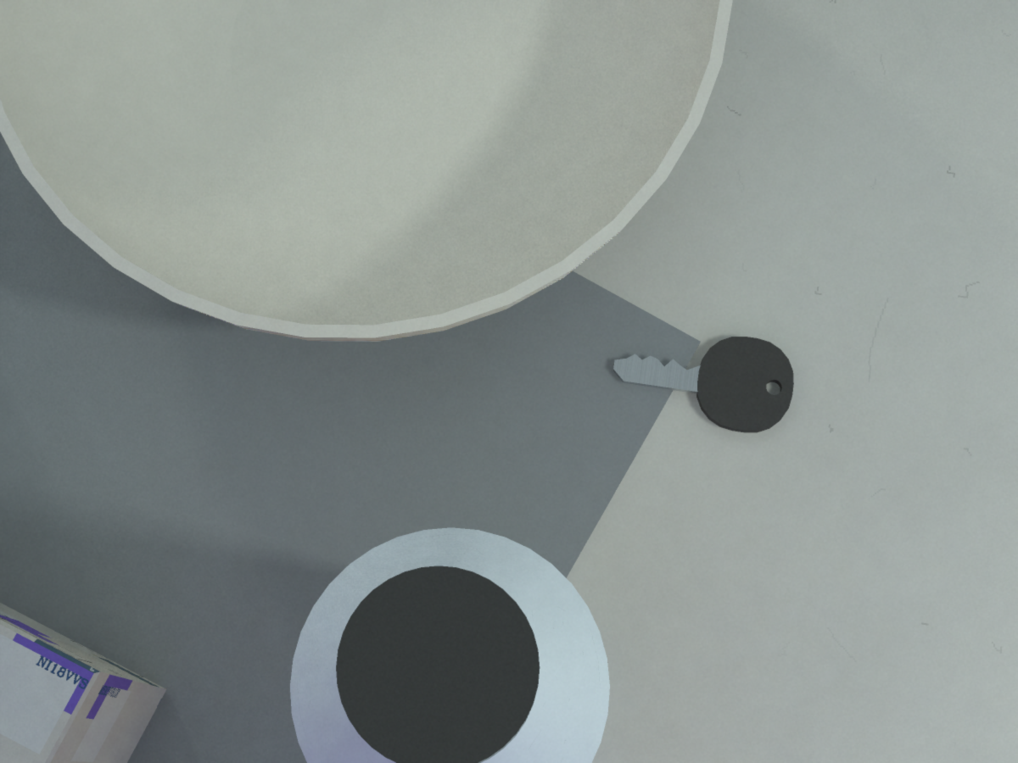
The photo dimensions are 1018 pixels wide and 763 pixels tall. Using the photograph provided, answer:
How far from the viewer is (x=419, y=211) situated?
462 mm

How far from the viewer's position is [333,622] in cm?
30.4

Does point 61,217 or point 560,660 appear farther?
point 61,217

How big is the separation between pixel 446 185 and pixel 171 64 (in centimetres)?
8.0

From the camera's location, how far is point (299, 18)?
0.475 meters

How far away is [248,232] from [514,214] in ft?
0.222

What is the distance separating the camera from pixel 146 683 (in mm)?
417

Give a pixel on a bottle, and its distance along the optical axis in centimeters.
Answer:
(450,658), 26.3 centimeters

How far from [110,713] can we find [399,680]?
0.154m

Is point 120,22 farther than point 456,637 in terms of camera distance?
Yes

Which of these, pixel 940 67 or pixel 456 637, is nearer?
pixel 456 637

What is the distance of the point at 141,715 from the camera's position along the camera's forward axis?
426 mm

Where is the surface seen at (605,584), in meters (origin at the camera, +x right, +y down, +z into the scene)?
(0.024, 0.051, 0.447)

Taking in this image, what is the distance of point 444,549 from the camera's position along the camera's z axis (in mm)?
309

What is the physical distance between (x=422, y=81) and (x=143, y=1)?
0.248 ft

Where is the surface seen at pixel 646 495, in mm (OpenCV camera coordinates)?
(35, 29, 452)

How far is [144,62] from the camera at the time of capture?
466mm

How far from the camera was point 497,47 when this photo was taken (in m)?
0.474
